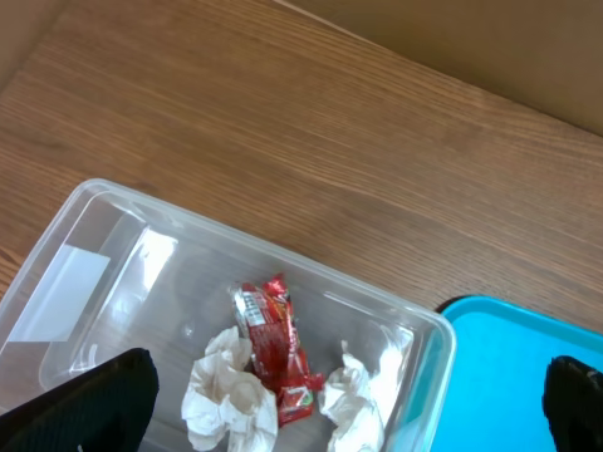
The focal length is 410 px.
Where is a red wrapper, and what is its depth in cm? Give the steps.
Pixel: (265, 315)
Endpoints: (253, 285), (305, 416)
Size in pixels = sqrt((305 - 253)^2 + (416 - 285)^2) = 141 px
Actual size: about 12.0 cm
Distance from the camera = focal length * actual size / size in pixels = 410 * 12.0 / 141 = 34.9 cm
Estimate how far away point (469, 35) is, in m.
0.41
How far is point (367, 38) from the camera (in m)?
0.48
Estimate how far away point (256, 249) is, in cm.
31.7
